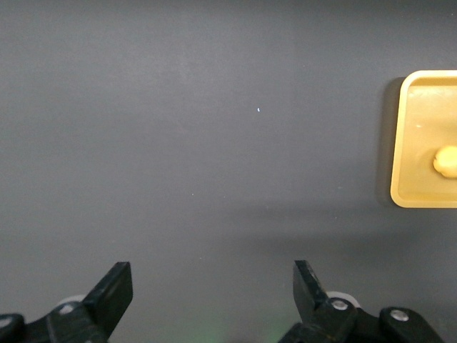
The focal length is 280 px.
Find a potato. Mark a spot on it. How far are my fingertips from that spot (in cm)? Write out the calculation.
Where the fingertips would meet: at (213, 279), depth ≈ 16.4 cm
Potato: at (446, 161), depth ≈ 55.0 cm
Forward = object depth - fingertip depth = 55.0 - 16.4 = 38.6 cm
Right of the fingertips ≈ 44.4 cm
Down from the fingertips ≈ -8.9 cm
Total distance = √(forward² + right² + down²) = √(38.6² + 44.4² + (-8.9)²) = 59.5 cm
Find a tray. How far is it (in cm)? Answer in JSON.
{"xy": [418, 143], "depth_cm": 55.4}
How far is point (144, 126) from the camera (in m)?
0.565
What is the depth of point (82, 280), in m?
0.625
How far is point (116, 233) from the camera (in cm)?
60.4
